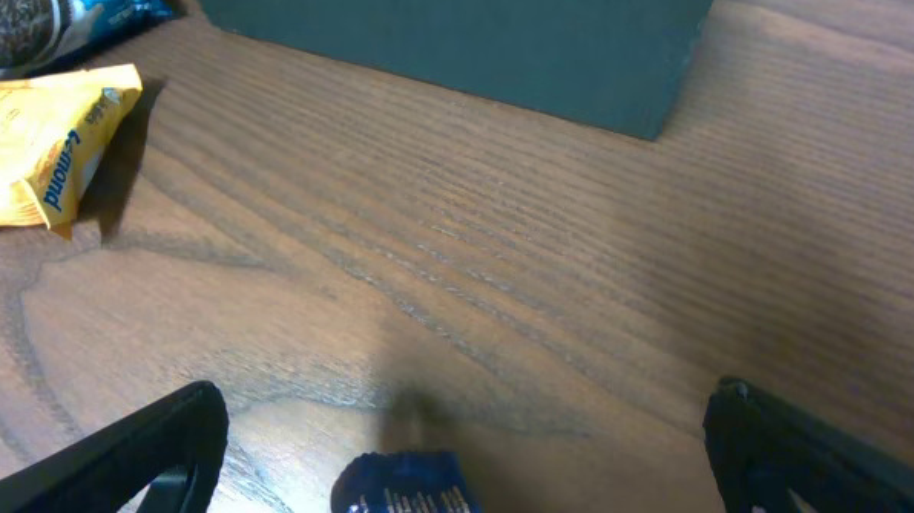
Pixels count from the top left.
Input: Advance the TCP 200 millimeters along its approach direction: would it remain short of the Oreo packet located at (55, 6)?
1. Yes 2. No
Output: 2
Input: Figure out whether the small yellow packet located at (48, 117) lies left or right of the hand.
1. left 2. right
Output: 1
Input: can u tell if the Oreo packet located at (55, 6) is left or right of gripper
1. left 2. right
Output: 1
Input: how far left-right is the small blue packet located at (410, 481) relative to the hand
Roughly is fine.
Output: Left by 12 millimeters.
